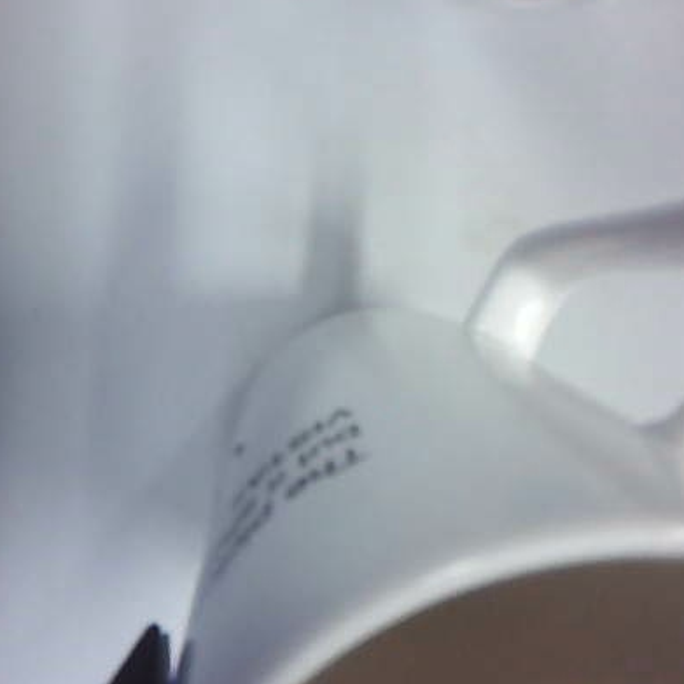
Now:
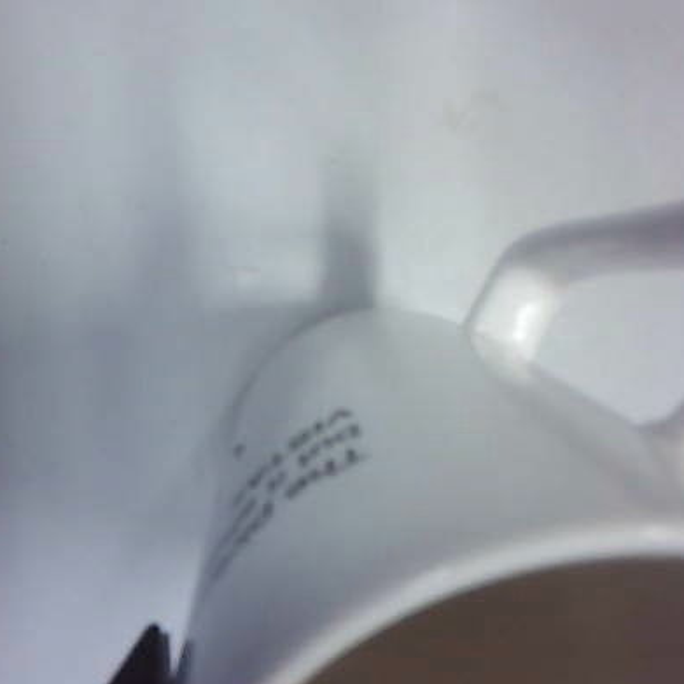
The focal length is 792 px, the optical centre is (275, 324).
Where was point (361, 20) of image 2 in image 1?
[395, 136]
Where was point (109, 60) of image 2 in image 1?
[156, 151]
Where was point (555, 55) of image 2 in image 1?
[571, 185]
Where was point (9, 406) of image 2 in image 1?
[19, 476]
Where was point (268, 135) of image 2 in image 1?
[298, 236]
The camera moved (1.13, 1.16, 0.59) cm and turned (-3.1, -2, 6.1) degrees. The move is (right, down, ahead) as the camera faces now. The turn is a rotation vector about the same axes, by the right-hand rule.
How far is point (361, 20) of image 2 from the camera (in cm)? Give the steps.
In image 1: (395, 136)
Lens distortion: small
Without the rotation = (395, 136) rotated by (3.1, 2, -6.1) degrees = (402, 75)
Disparity in y = 75 - 20 = 55 px
Pixels from centre = 75 - 324 = -249 px
Depth = (focal length * move down - pixels from centre * move ahead) / disparity = (792 * 1.16 - (-249) * 0.59) / 55 = (918.72 - (-146.91)) / 55 = 1065.63 / 55 = 19.4 cm
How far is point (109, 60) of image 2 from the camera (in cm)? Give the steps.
In image 1: (156, 151)
Lens distortion: small
Without the rotation = (156, 151) rotated by (3.1, 2, -6.1) degrees = (163, 119)
Disparity in y = 119 - 60 = 59 px
Pixels from centre = 119 - 324 = -205 px
Depth = (focal length * move down - pixels from centre * move ahead) / disparity = (792 * 1.16 - (-205) * 0.59) / 59 = (918.72 - (-120.95)) / 59 = 1039.67 / 59 = 17.6 cm
